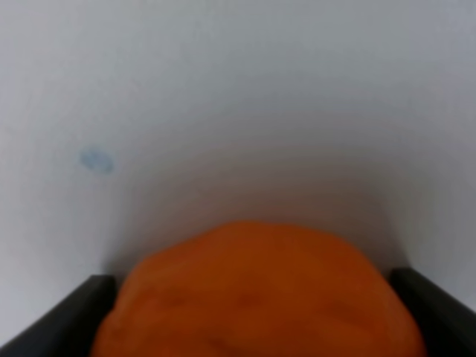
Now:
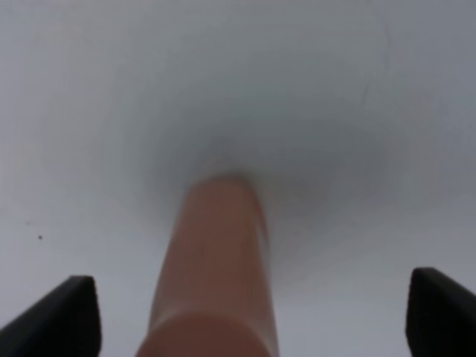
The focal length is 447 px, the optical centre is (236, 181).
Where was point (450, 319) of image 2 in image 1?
on the gripper
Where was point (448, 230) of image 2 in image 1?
out of view
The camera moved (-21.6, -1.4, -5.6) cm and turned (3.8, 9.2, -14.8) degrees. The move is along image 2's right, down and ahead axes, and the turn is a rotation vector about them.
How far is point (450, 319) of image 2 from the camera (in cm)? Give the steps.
Same point in image 1: it moves with the camera, so can't triangulate
Estimated depth ≈ 10.5 cm
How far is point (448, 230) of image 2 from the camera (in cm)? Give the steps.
Same point in image 1: out of view, so can't triangulate
Estimated depth ≈ 16.6 cm
